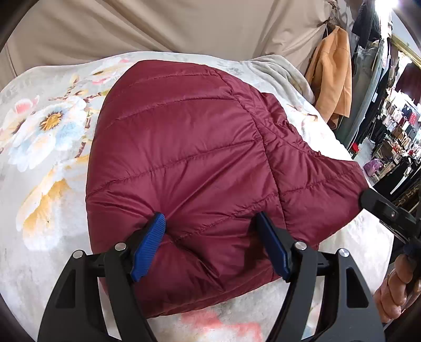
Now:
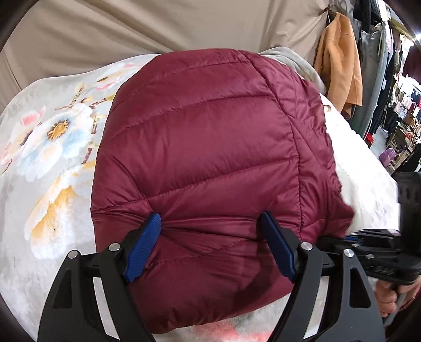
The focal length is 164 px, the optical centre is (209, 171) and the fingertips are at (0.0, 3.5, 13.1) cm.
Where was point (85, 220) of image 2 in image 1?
[79, 213]
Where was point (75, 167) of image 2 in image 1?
[69, 161]
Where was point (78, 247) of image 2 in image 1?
[71, 240]
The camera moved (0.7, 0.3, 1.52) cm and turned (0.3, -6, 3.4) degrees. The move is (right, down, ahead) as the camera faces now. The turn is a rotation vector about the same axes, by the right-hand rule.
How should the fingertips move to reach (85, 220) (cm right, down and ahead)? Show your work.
In image 1: (79, 213)
Lens distortion: too large to triangulate
Estimated depth ≈ 13.6 cm
Right of the camera ≈ -13.6 cm
Down from the camera ≈ 5.4 cm
From the fingertips = (right, down, depth) - fingertips = (-13.6, 5.4, 13.6) - (0.0, 3.5, 13.1) = (-13.6, 1.9, 0.5) cm
Between the fingers? no
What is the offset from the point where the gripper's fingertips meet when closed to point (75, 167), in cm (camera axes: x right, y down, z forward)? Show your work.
In image 1: (69, 161)
Lens distortion: too large to triangulate
Estimated depth ≈ 17.6 cm
Right of the camera ≈ -19.0 cm
Down from the camera ≈ -0.5 cm
From the fingertips = (right, down, depth) - fingertips = (-19.0, -0.5, 17.6) - (0.0, 3.5, 13.1) = (-19.0, -4.0, 4.5) cm
Between the fingers? no
